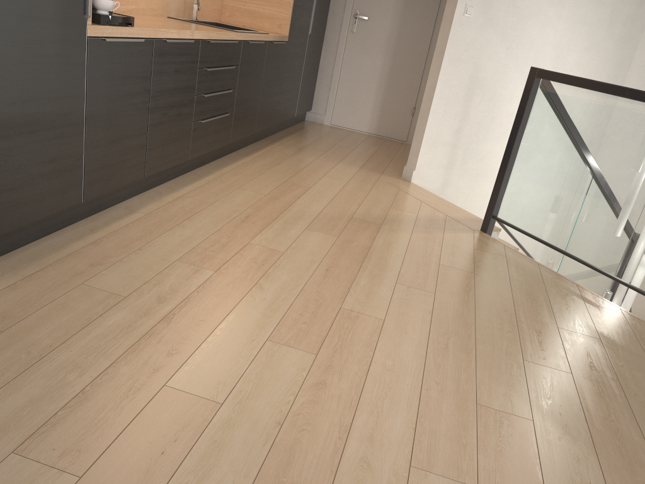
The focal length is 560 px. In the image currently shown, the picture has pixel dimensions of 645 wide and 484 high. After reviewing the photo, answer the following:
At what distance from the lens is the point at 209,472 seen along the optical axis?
1.34 metres

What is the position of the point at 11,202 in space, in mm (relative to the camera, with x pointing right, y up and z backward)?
(-1125, 142, -2022)

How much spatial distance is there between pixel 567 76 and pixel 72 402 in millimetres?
2776

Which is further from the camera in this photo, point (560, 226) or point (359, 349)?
point (560, 226)

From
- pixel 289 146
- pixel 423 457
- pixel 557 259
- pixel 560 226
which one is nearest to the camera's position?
pixel 423 457

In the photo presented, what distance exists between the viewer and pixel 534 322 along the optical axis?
2.43 m

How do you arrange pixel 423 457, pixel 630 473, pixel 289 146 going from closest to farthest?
1. pixel 423 457
2. pixel 630 473
3. pixel 289 146

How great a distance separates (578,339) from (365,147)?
127 inches

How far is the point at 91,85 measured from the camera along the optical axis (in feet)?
7.51

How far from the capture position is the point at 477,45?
4083 millimetres

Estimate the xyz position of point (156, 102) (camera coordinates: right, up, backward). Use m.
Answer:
(-0.84, 0.70, -2.82)

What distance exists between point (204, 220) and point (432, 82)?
84.9 inches

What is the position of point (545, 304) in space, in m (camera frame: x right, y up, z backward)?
(1.05, -0.29, -2.63)

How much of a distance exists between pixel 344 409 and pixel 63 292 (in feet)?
3.50

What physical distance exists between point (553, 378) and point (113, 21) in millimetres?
2247

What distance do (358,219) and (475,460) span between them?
188cm

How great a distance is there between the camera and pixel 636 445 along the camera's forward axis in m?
1.75

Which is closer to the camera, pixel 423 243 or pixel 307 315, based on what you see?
pixel 307 315

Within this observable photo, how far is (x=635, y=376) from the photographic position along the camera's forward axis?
84.7 inches

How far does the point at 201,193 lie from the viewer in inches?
125

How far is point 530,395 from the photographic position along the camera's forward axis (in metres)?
1.90

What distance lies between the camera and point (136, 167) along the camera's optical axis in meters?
2.80
